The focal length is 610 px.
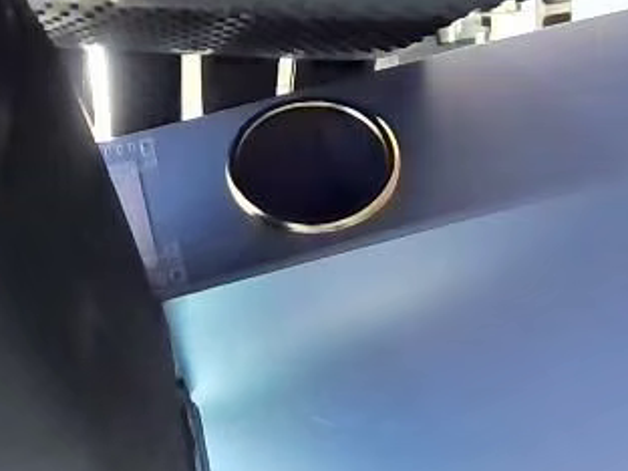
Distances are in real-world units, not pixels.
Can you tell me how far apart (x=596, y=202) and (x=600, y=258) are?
1.1 cm

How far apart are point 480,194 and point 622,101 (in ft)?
0.085

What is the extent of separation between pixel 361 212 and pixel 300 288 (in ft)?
0.044

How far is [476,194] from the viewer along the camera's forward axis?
3.32 inches

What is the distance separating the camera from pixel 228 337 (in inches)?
3.48

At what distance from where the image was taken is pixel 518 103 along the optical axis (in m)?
0.092

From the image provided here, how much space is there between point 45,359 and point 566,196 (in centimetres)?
6.7

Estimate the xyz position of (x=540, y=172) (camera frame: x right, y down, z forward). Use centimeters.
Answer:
(2.9, -0.9, 8.6)

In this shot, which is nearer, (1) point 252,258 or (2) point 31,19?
(2) point 31,19

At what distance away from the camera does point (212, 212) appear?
0.086m

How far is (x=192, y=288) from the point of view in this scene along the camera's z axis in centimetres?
8.2

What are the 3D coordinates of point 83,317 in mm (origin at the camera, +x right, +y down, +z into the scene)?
(-23, 8, 59)

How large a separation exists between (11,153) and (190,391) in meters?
0.053

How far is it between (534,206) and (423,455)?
55mm

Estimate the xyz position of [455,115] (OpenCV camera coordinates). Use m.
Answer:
(0.020, -0.017, 0.091)

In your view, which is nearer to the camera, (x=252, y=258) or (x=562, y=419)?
(x=252, y=258)

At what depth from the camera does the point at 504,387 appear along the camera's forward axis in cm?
11.0

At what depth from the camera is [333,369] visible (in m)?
0.098

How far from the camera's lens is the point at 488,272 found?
0.298ft

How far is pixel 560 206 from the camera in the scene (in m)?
0.086

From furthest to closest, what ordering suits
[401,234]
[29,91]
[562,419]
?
[562,419]
[401,234]
[29,91]

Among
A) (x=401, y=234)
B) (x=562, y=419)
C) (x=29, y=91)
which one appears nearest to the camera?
(x=29, y=91)
